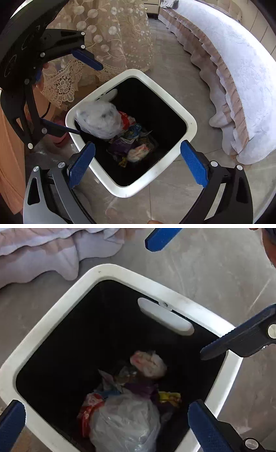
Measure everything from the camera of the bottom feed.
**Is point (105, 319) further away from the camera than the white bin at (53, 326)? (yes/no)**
yes

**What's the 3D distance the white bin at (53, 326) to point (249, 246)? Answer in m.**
They're about 0.922 m apart.

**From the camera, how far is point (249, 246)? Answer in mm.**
Somewhere near 744 mm.

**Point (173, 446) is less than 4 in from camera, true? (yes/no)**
no

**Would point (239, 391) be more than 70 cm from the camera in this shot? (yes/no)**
no

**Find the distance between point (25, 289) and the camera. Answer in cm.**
Somewhere near 59.2 cm.

